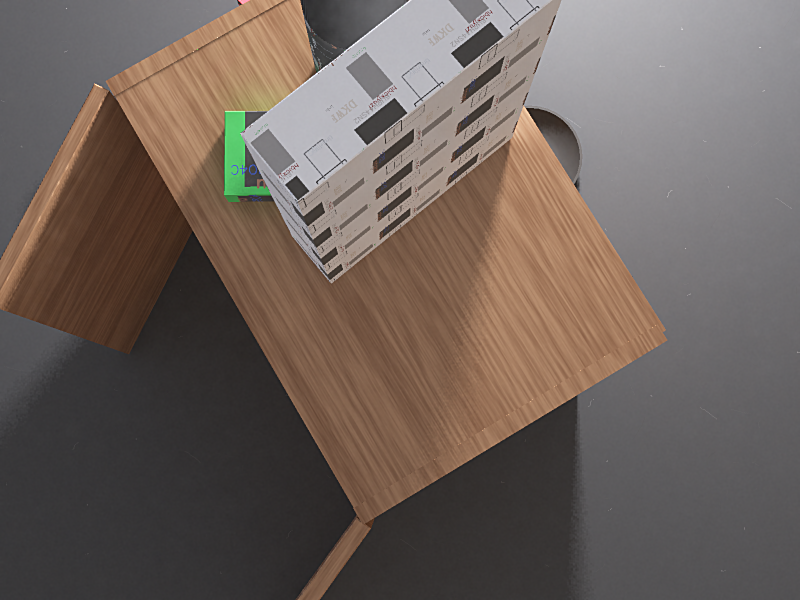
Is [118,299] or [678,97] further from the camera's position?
[678,97]

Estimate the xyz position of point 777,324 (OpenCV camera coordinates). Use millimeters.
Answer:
(465, 30, 1322)

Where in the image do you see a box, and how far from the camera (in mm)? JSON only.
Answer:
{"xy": [397, 121], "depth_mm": 595}

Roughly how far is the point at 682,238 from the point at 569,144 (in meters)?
0.183

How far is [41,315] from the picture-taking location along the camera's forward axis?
984 millimetres

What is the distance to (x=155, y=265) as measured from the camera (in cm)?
125.3

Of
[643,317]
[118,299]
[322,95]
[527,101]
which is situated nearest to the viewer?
[322,95]

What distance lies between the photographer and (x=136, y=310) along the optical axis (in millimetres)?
1261

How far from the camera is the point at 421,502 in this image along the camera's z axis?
1293 mm

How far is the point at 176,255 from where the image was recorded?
1.317 meters

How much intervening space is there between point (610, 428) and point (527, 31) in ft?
2.523

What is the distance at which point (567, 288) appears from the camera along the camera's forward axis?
87.7 centimetres

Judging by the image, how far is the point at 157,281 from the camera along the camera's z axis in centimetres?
129.0

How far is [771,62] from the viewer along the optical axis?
1369mm

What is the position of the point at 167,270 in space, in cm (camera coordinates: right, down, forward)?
(-28.3, -3.6, 130.9)

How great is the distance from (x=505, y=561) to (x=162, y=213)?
1.875ft

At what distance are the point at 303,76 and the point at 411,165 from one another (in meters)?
0.231

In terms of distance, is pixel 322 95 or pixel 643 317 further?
pixel 643 317
